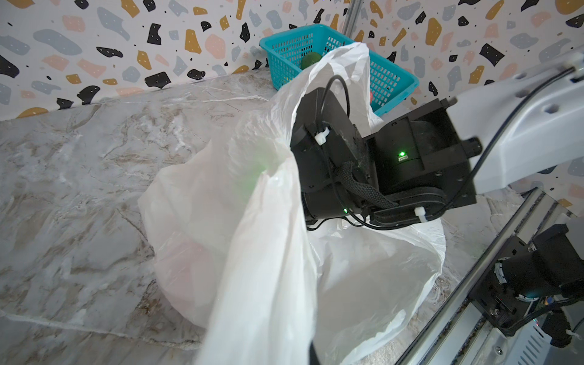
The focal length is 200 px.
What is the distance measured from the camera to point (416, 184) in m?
0.154

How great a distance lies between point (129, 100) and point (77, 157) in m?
0.174

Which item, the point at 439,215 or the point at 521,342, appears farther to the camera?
the point at 521,342

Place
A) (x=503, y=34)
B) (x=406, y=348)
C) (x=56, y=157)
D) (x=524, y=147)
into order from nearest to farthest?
(x=524, y=147), (x=406, y=348), (x=56, y=157), (x=503, y=34)

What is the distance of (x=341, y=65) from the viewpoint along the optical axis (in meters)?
0.194

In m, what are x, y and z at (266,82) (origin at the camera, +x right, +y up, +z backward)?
(-0.064, 0.303, -0.604)

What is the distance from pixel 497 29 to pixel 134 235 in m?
0.869

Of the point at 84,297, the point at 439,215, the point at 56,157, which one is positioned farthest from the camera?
the point at 56,157

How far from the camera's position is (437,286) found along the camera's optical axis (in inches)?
14.31

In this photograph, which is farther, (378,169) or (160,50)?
(160,50)

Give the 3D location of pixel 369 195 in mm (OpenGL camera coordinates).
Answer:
(64, -2, -164)

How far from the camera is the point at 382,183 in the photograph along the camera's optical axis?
6.91 inches

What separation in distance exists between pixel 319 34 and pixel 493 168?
65.7 cm

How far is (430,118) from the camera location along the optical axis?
0.165 m

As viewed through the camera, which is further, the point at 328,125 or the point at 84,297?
the point at 84,297

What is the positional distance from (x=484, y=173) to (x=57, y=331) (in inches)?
18.62

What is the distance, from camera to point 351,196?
0.187 metres

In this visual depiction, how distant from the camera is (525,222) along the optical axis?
468mm

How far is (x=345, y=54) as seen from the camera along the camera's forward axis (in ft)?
0.613

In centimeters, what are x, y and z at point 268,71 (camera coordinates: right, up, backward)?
(-6.3, 35.8, -64.4)

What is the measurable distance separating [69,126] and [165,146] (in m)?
0.198

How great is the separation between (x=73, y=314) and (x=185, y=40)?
0.564m

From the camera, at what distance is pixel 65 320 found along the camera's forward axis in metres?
0.263
